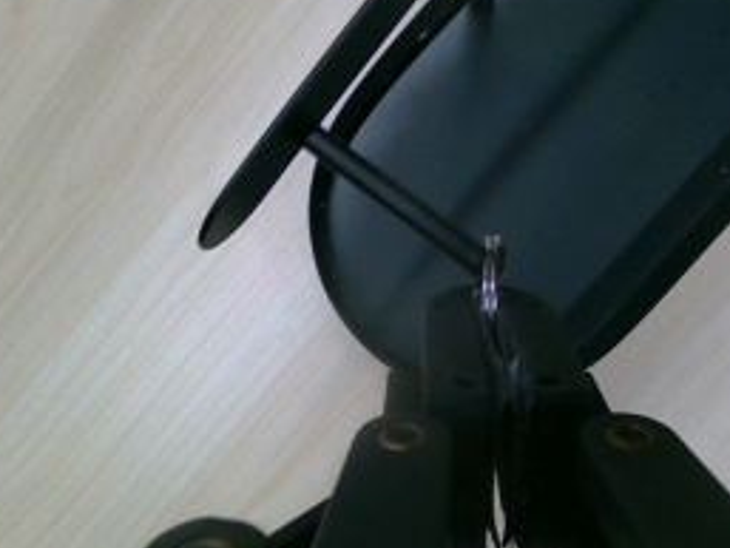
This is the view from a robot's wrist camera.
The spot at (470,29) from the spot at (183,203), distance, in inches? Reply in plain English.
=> Measured point to point, the spot at (470,29) and the spot at (183,203) are 5.9 inches apart.
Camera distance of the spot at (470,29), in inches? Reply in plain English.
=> The depth at the spot at (470,29) is 10.8 inches.
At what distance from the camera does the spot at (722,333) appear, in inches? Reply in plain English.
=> From where the picture was taken, the spot at (722,333) is about 10.8 inches away.
